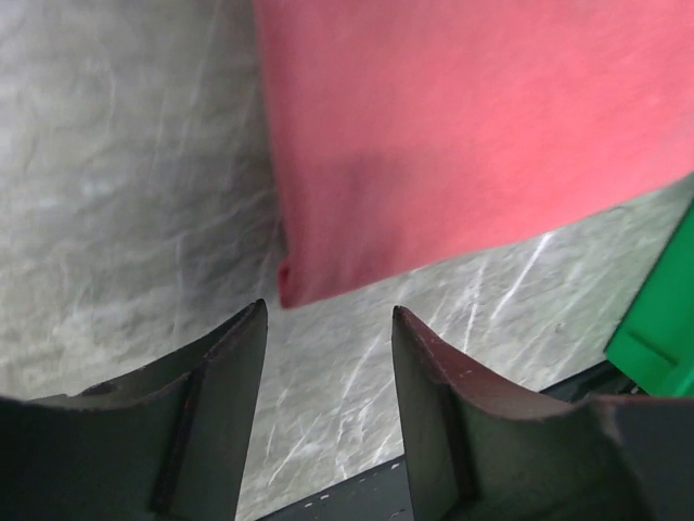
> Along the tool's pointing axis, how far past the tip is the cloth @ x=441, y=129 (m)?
0.047 m
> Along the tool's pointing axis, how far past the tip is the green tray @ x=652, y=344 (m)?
0.079 m
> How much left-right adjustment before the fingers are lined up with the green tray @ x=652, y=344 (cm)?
24.1 cm to the right
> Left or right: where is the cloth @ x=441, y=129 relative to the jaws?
right
